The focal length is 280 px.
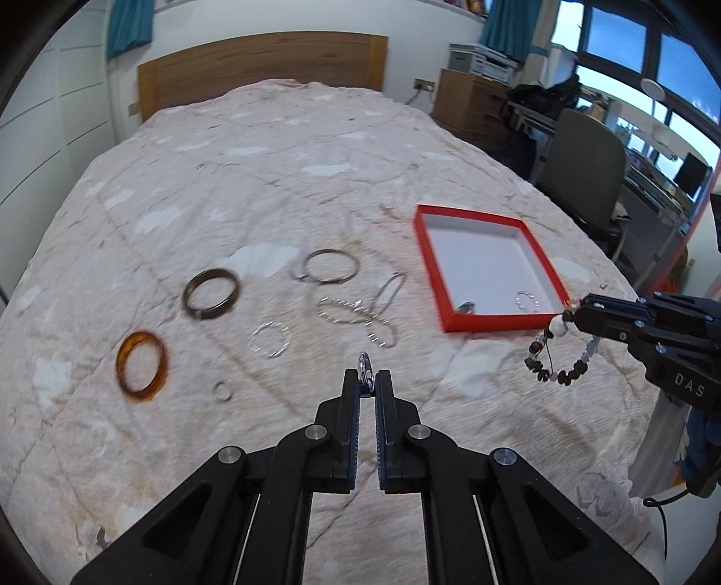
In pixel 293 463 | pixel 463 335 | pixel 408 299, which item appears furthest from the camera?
pixel 408 299

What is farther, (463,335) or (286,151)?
(286,151)

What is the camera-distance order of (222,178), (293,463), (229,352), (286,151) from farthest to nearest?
(286,151) > (222,178) > (229,352) > (293,463)

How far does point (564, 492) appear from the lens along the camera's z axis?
0.180m

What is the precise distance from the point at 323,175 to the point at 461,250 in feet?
1.073

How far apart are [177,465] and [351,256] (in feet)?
1.039

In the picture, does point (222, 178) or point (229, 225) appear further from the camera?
point (222, 178)

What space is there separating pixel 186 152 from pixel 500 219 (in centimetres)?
86.1

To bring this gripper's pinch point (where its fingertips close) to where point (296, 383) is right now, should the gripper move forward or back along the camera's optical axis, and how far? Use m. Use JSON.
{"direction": "forward", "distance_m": 0.115}

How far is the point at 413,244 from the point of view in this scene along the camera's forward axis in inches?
15.53

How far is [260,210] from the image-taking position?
0.414 meters

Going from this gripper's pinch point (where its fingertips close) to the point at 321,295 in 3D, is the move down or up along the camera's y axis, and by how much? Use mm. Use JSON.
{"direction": "up", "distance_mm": 47}

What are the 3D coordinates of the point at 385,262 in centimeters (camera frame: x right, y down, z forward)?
(2.5, -5.7, 35.7)

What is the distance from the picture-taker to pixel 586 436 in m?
0.216

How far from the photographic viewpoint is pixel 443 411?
0.786ft

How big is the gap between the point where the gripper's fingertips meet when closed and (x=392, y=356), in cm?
14.4

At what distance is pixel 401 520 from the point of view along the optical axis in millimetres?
174

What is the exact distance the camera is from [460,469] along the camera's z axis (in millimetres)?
62

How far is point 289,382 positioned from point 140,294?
238 mm

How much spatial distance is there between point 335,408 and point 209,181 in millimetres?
590

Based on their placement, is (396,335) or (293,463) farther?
(396,335)

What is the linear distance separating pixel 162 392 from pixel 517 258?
0.530 m

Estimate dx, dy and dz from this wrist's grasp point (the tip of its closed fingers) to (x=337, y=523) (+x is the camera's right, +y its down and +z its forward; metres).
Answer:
(-0.023, 0.140, 0.042)

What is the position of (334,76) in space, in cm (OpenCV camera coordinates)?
(-19.5, -141.8, 126.7)

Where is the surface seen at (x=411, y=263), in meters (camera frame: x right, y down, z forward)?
(0.060, -0.057, 0.364)

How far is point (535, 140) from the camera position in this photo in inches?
54.71

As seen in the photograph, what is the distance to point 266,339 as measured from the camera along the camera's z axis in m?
0.267
